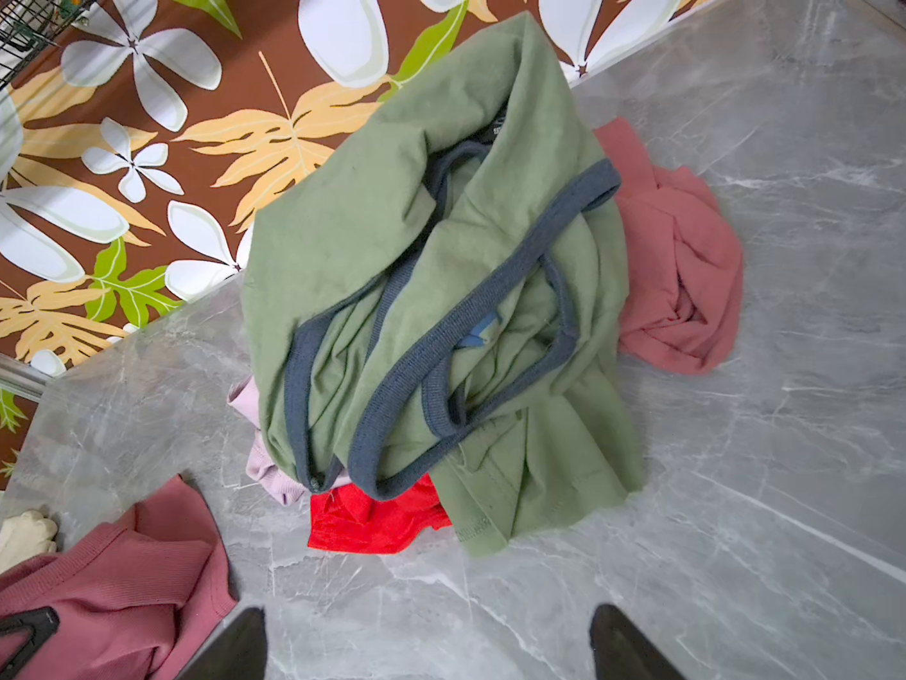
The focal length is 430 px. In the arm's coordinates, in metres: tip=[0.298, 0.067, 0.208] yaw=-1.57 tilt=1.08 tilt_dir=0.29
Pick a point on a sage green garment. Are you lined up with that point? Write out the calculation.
Sage green garment: at (548, 461)
Spot straight below the gripper: (584, 648)
Error right in the image ≈ 0.004 m
Error up in the image ≈ 0.090 m
Image right, in the arm's axes = (cos(yaw), sin(yaw)) = (cos(-1.57), sin(-1.57)) = (0.001, -1.000)
Image up, in the arm's axes = (-sin(yaw), cos(yaw)) = (1.000, 0.001)
Move = error right × image right + error up × image up = 0.004 × (0.001, -1.000) + 0.090 × (1.000, 0.001) = (0.090, -0.004) m
Goal = tip + move = (0.298, 0.067) + (0.090, -0.004) = (0.388, 0.063) m
Length of the move = √(0.090² + (-0.004)²) = 0.090 m
Lined up (within 0.02 m)? 0.090 ≥ 0.02, so no
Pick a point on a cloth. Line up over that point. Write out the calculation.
Cloth: at (684, 250)
Spot straight below the gripper: (584, 648)
Error right in the image ≈ 0.111 m
Error up in the image ≈ 0.213 m
Image right, in the arm's axes = (cos(yaw), sin(yaw)) = (cos(-1.57), sin(-1.57)) = (0.001, -1.000)
Image up, in the arm's axes = (-sin(yaw), cos(yaw)) = (1.000, 0.001)
Move = error right × image right + error up × image up = 0.111 × (0.001, -1.000) + 0.213 × (1.000, 0.001) = (0.213, -0.111) m
Goal = tip + move = (0.298, 0.067) + (0.213, -0.111) = (0.511, -0.044) m
Length of the move = √(0.213² + (-0.111)²) = 0.240 m
Lined up to begin with (within 0.02 m)? 0.240 ≥ 0.02, so no
